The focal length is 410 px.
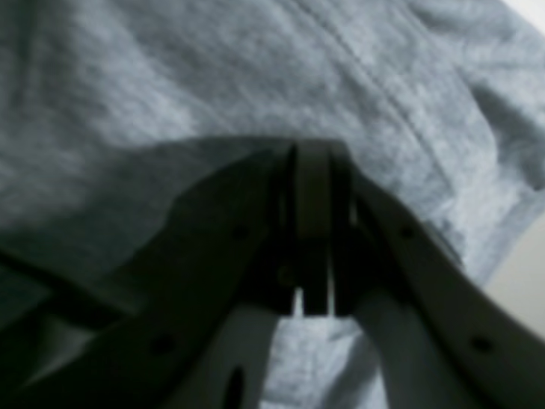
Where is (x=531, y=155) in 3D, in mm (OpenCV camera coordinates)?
(106, -20, 155)

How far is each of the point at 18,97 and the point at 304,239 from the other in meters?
0.081

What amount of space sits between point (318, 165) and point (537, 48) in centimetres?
12.3

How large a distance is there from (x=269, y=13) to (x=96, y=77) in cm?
4.9

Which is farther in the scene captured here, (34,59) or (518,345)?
(34,59)

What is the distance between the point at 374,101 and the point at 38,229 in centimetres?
9.9

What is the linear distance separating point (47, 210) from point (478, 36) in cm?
14.9

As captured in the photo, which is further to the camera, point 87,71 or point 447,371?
point 87,71

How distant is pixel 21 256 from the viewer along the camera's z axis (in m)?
0.121

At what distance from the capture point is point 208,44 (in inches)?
4.45

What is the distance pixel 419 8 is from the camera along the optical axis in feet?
0.426

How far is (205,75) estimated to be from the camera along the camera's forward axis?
4.57 inches

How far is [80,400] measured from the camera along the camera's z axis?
0.053 metres

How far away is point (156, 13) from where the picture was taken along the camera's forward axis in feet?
0.361

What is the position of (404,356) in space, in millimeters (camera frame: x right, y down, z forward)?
(24, 28, 73)

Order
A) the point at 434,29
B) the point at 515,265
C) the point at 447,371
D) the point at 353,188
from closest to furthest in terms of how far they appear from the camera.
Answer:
1. the point at 447,371
2. the point at 353,188
3. the point at 434,29
4. the point at 515,265

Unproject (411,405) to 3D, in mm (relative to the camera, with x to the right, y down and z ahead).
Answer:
(25, 36, 71)

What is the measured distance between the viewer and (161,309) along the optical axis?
0.225 feet

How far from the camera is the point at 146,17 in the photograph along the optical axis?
110 millimetres

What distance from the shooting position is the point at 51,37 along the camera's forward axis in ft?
0.349

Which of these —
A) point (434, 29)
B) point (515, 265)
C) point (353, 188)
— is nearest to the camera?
point (353, 188)

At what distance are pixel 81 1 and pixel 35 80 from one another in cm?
2.3

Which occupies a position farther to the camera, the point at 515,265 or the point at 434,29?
the point at 515,265
